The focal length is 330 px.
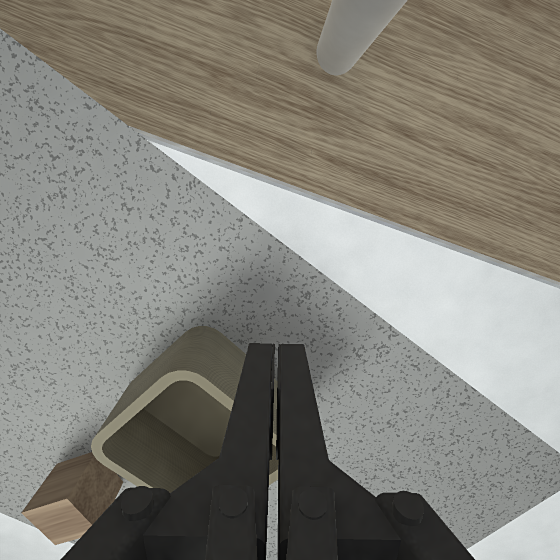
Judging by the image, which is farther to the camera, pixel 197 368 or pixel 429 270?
pixel 429 270

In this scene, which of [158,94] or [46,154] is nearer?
[46,154]

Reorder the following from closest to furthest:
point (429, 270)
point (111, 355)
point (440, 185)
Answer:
point (429, 270)
point (111, 355)
point (440, 185)

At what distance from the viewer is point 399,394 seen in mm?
264

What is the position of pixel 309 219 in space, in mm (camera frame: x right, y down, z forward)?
(19, -40, 213)

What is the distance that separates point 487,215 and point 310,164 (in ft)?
1.54

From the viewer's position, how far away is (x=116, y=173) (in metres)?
0.20

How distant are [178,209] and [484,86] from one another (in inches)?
32.40

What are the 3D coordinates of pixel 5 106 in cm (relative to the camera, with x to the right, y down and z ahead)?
(-16.0, -10.1, 18.9)

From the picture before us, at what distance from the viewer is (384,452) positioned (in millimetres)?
287

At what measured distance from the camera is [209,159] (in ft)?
0.66

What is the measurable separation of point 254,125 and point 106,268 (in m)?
0.64

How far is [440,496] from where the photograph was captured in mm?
308

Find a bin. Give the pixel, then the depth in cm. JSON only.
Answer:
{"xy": [176, 414], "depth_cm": 26.9}

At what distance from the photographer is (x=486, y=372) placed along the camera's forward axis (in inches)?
10.08

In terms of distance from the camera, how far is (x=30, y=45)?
2.291 feet

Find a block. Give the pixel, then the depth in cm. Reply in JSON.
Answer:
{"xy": [72, 498], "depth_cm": 25.2}

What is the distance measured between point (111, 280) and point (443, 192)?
2.650 ft

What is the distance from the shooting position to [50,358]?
0.830 ft
